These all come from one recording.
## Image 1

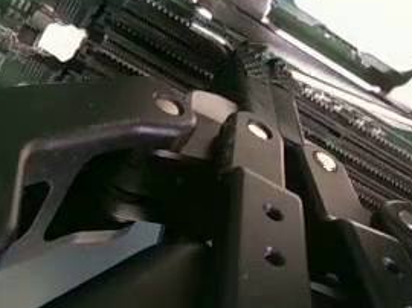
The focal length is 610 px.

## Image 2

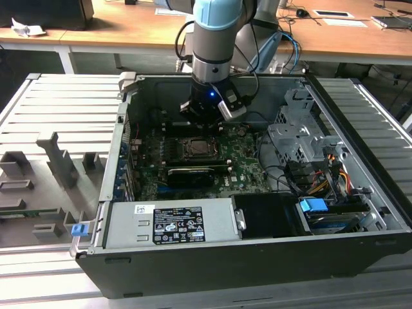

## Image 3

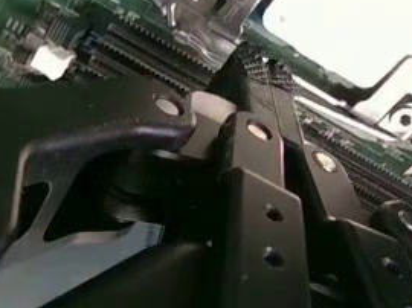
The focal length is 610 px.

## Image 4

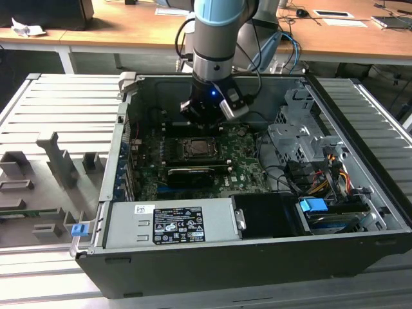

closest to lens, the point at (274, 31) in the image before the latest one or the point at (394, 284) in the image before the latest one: The point at (394, 284) in the image before the latest one
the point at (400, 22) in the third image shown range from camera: 15.4 centimetres
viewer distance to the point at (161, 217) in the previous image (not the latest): 11.3 centimetres
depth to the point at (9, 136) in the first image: 8.4 centimetres
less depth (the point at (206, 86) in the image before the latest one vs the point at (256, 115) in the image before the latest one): The point at (256, 115) in the image before the latest one
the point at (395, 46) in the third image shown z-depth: 15.9 centimetres
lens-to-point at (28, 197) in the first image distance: 9.4 centimetres
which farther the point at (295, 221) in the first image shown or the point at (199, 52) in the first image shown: The point at (199, 52) in the first image shown
